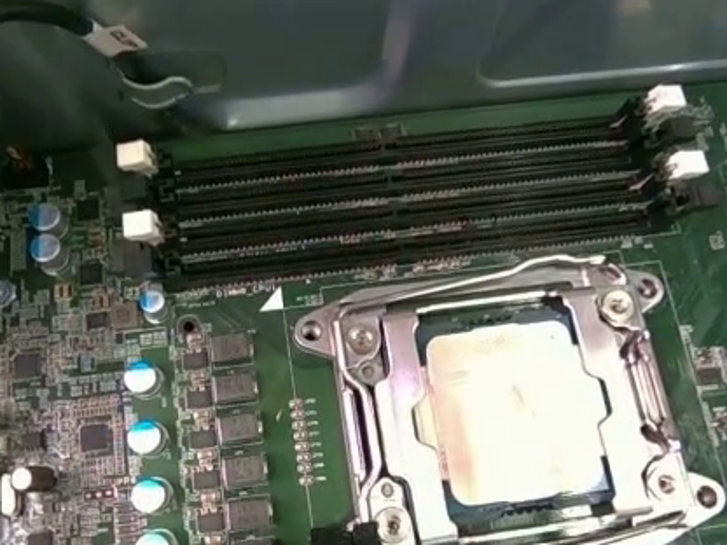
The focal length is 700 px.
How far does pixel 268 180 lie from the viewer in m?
0.20

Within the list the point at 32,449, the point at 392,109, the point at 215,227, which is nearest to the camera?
the point at 32,449

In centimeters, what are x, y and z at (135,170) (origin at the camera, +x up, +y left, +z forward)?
(2.7, 6.0, 17.9)

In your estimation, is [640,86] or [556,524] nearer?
[556,524]

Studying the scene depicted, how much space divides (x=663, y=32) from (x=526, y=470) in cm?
12.4

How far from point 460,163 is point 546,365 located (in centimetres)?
6.2

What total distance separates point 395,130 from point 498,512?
4.28 inches

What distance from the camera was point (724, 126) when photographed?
0.719 feet

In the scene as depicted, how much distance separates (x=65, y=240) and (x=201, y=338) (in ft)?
0.16

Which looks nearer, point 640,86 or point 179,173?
point 179,173

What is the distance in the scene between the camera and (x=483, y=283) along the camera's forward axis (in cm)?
19.2

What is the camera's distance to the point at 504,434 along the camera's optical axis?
17.4 centimetres

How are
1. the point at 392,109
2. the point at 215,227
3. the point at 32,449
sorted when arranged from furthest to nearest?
1. the point at 392,109
2. the point at 215,227
3. the point at 32,449

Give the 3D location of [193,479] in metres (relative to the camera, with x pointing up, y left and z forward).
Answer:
(-0.052, 0.043, 0.169)

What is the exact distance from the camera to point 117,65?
0.17m

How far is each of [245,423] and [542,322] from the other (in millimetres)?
82

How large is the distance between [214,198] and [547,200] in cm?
9.4

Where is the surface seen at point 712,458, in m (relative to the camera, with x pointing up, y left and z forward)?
(-0.049, -0.091, 0.186)

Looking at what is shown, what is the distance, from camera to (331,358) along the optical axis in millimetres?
183

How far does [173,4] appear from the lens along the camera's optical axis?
0.15 metres

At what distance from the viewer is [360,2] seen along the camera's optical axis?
16.5cm

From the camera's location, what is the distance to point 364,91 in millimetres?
201

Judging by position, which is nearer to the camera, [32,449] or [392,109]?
[32,449]
